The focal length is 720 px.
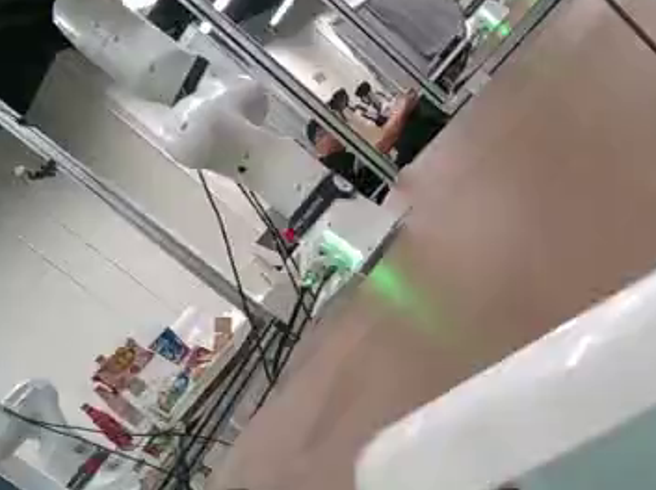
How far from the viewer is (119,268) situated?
18.842 ft

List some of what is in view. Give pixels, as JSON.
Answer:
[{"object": "white IKEA plate", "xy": [636, 355]}]

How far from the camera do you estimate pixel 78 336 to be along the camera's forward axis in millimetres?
5240

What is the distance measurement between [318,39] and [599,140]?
6.554m

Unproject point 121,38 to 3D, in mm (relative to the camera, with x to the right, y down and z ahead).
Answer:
(-312, -316, 1173)

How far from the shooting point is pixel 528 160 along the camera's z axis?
0.746 meters

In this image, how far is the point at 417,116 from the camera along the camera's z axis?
430.3 centimetres

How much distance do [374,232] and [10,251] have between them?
478.6cm

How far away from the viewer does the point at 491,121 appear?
1.193 meters

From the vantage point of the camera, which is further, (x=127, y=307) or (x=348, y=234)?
(x=127, y=307)

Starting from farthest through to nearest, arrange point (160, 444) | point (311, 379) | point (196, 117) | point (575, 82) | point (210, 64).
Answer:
point (160, 444), point (210, 64), point (196, 117), point (311, 379), point (575, 82)

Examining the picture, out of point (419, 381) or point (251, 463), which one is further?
point (251, 463)

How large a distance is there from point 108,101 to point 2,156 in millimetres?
926

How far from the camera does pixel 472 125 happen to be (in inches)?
52.89

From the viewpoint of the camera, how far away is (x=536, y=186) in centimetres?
64.8

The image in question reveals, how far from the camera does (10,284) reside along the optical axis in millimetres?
5224

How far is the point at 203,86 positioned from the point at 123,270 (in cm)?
476.4

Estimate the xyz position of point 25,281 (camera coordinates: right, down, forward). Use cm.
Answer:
(-209.3, 26.5, 529.6)
